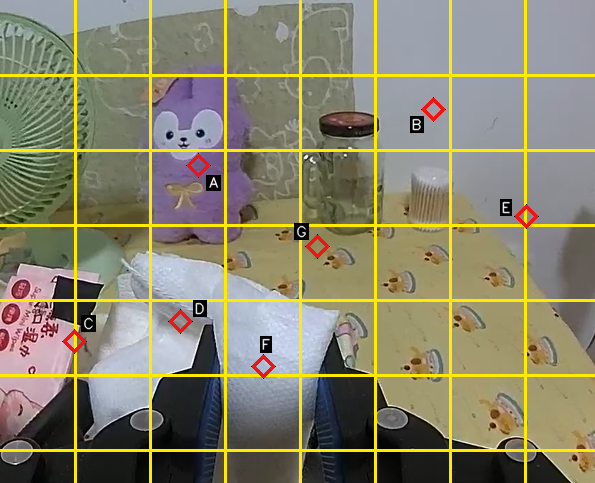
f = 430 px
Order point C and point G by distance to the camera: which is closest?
Closer: point C

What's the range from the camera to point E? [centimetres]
Estimated at 67.8 cm.

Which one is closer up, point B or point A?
Point A is the nearer one.

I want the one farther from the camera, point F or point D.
Point D lies farther out.

